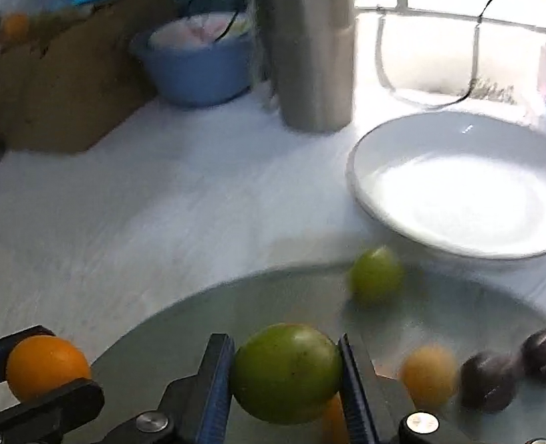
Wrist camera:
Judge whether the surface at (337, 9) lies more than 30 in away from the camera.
no
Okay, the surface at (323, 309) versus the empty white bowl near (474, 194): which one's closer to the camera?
The surface at (323, 309) is closer to the camera.
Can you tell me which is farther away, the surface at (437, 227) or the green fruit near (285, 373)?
It's the surface at (437, 227).
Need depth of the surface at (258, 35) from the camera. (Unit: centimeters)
Its depth is about 34.3 cm.
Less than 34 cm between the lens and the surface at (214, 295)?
yes
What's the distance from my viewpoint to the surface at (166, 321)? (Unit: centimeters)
Estimated at 22.5 cm.
